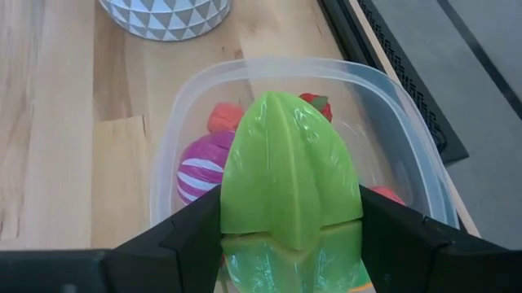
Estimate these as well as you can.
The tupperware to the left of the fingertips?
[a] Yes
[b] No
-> b
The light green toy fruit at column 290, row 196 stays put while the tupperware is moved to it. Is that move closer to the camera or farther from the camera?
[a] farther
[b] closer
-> b
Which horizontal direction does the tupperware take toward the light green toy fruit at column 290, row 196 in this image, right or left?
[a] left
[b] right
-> a
